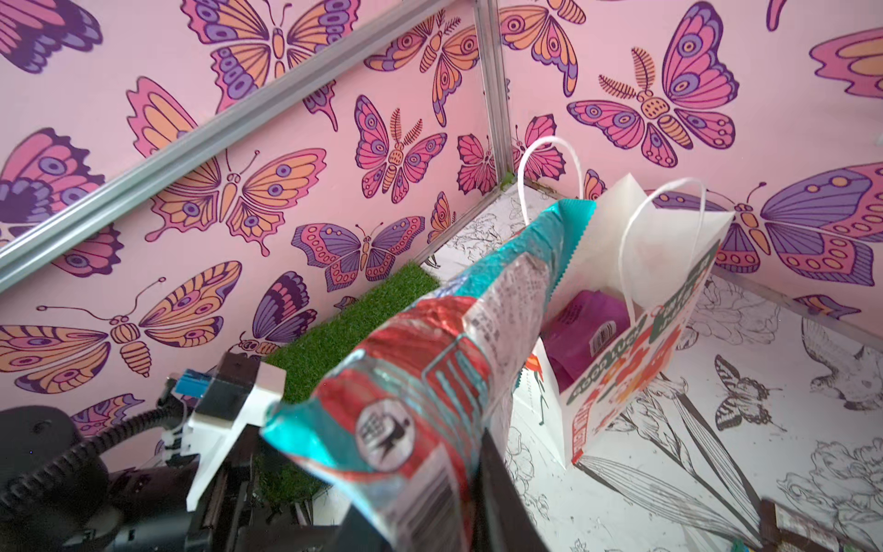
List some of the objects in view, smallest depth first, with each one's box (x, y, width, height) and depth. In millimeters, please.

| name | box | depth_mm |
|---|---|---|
| purple snack bag | [540, 290, 90, 101] | 356 |
| green artificial grass mat | [259, 263, 180, 242] | 616 |

